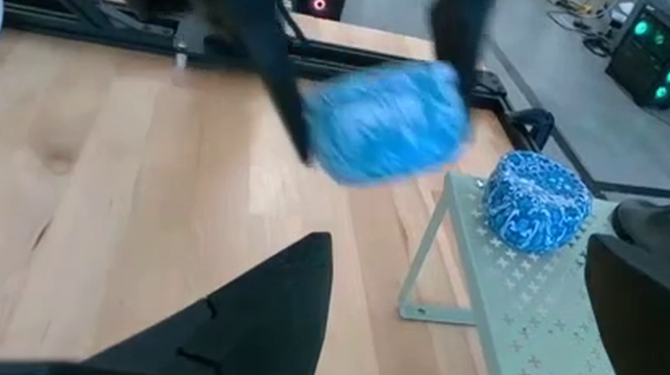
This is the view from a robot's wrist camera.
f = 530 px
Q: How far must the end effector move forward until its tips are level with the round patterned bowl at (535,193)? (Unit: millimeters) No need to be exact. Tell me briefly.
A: 183 mm along the approach axis.
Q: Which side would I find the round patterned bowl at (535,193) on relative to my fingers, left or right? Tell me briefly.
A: It's right for the round patterned bowl at (535,193).
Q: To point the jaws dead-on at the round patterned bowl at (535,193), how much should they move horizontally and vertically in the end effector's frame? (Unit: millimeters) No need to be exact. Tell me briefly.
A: It's 58 mm right and 66 mm down.
